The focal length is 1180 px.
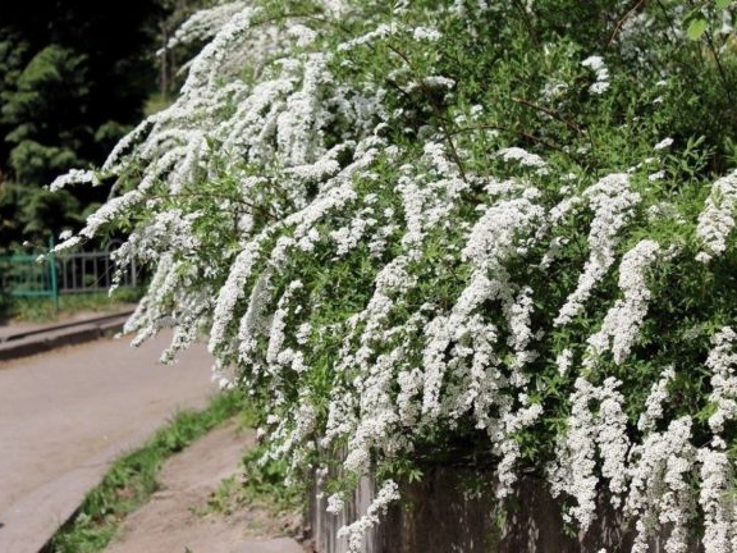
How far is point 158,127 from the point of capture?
6.51 metres

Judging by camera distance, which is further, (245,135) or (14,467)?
(14,467)

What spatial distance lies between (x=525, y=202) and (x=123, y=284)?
46.9ft

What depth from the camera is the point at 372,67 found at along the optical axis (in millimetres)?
4949

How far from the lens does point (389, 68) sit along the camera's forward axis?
16.5 feet

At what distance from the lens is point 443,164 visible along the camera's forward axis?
4181 mm

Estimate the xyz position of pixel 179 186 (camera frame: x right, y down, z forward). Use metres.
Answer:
(-0.80, -0.38, 5.00)

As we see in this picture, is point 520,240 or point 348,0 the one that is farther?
point 348,0

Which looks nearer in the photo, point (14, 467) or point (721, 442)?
point (721, 442)

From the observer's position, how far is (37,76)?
1719 centimetres

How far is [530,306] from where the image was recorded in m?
3.54

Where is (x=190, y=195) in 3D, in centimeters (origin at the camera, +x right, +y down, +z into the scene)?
(-68, -31, 445)

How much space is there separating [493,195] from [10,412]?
7100mm

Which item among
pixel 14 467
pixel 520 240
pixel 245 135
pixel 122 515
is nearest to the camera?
pixel 520 240

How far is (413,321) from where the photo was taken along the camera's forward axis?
3.66 metres

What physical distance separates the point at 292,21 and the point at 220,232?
224 cm

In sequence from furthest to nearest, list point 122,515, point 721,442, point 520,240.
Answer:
point 122,515 > point 520,240 > point 721,442

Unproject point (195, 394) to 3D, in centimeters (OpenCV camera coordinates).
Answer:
(-154, 105, 1045)

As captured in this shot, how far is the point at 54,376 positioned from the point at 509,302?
9.10m

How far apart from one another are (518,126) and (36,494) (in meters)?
4.13

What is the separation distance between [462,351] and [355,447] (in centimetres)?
45

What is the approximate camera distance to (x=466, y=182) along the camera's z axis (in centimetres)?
421

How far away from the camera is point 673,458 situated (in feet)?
10.1
